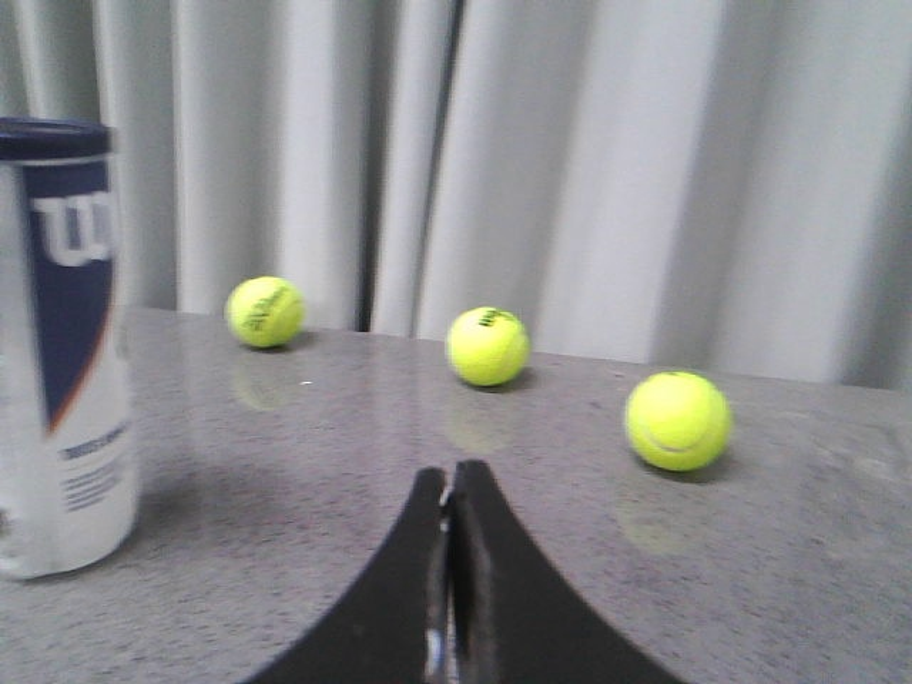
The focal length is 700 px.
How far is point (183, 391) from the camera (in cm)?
55.6
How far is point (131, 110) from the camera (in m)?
0.708
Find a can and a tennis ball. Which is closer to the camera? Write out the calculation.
Can: at (67, 462), depth ~ 32.5 cm
Tennis ball: at (679, 416), depth ~ 44.6 cm
Comparison: 32.5 < 44.6
Closer to the camera: can
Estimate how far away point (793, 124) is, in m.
0.611
